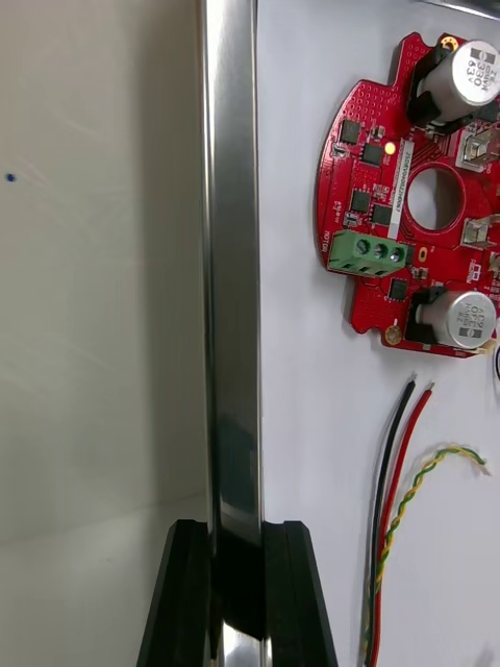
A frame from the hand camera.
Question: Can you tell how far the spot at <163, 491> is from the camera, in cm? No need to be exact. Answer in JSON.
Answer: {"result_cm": 16}

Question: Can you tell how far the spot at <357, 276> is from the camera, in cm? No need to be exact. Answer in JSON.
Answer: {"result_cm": 16}

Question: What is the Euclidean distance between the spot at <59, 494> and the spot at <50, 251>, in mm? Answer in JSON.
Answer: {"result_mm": 84}

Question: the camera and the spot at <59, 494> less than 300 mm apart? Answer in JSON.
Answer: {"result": true}

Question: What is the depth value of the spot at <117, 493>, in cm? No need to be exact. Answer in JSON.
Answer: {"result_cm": 15}

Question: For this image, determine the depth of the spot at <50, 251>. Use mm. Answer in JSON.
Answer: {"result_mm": 133}

